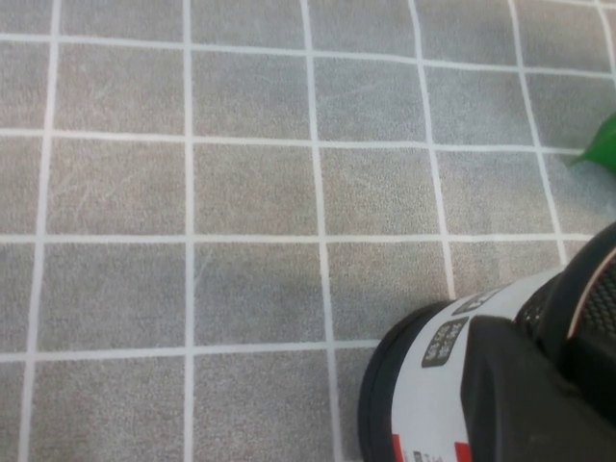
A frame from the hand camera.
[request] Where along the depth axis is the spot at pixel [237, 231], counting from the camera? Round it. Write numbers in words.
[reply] eight inches
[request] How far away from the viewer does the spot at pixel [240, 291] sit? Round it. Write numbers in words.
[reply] eight inches
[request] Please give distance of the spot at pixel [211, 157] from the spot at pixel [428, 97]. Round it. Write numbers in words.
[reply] four inches
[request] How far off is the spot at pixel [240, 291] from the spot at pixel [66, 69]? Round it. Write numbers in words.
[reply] four inches
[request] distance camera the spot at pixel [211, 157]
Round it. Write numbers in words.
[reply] eight inches
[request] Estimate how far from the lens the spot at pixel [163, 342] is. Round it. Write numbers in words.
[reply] seven inches
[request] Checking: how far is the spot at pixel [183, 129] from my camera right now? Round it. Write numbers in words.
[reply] nine inches
